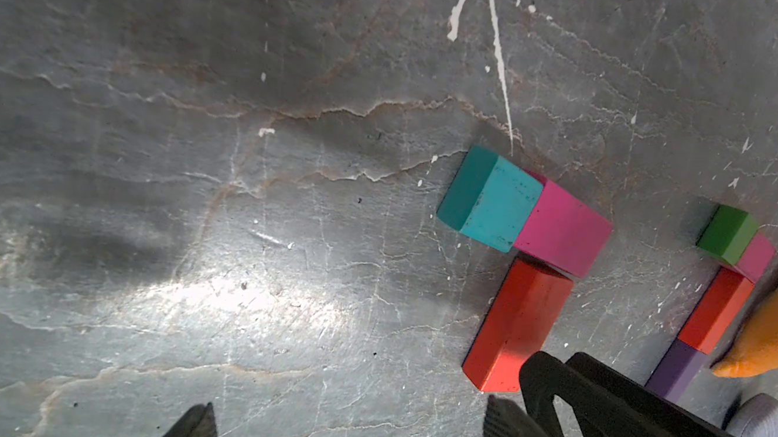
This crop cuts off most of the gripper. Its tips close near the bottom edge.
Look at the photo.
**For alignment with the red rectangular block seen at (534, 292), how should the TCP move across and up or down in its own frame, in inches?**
right 3.2; down 0.8

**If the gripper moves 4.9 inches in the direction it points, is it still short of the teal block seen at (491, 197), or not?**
No.

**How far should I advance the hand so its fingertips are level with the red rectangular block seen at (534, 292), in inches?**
3.0

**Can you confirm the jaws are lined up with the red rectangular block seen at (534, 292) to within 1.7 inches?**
No.

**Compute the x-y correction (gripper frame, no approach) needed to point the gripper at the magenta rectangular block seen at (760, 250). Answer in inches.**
right 11.3; down 2.4

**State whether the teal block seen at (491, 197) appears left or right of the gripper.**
right

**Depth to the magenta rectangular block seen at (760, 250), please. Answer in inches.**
10.8

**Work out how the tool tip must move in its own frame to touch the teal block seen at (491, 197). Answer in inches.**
right 2.0; up 1.1; forward 2.5

